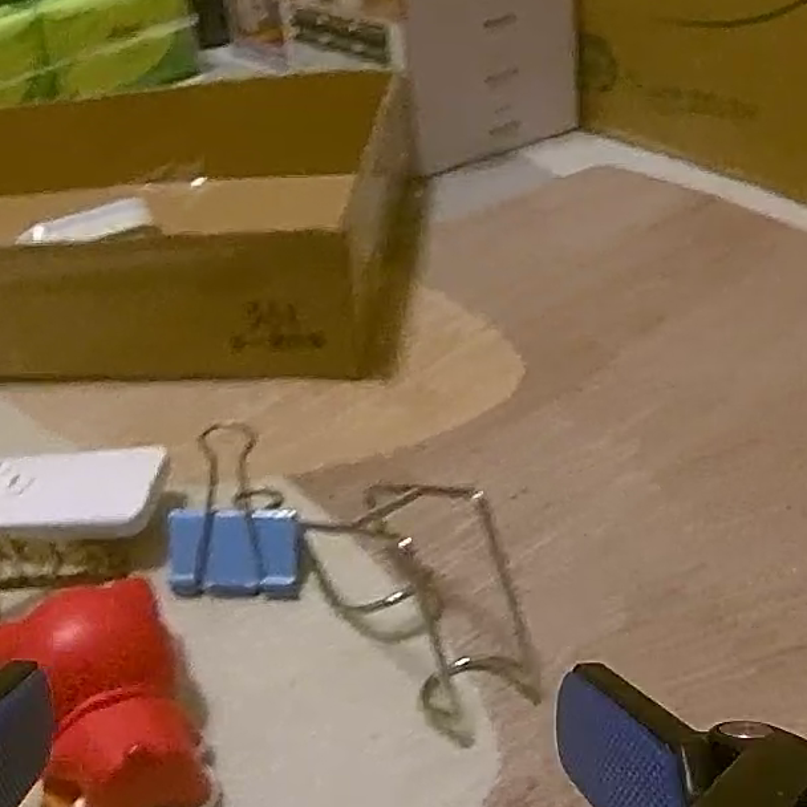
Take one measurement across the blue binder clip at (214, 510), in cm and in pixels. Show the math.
True span ≈ 3.9 cm
Edge pixels: (171, 510), (292, 510)
Apparent span = 292 - 171 = 121 px
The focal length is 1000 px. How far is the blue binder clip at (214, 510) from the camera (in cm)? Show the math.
Distance from the camera = focal length · true span / apparent span = 1000 · 3.9 / 121 = 32.2 cm
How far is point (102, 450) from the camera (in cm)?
38.1
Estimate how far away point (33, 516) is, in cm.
32.5
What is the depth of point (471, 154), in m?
0.571
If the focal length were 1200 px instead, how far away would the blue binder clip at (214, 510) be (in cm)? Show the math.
Distance from the camera = focal length · true span / apparent span = 1200 · 3.9 / 121 = 38.7 cm
